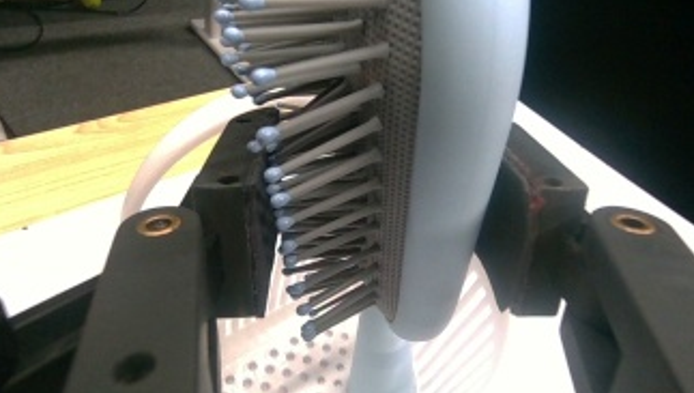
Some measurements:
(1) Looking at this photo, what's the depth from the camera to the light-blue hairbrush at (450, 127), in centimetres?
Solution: 7.1 cm
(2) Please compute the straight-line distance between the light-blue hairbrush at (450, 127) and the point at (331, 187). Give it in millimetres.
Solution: 27 mm
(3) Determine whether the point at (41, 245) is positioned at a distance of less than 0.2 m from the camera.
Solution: no
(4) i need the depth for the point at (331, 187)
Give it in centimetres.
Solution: 8.9 cm
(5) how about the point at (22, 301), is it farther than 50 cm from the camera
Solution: no
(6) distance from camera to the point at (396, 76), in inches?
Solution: 2.9 in
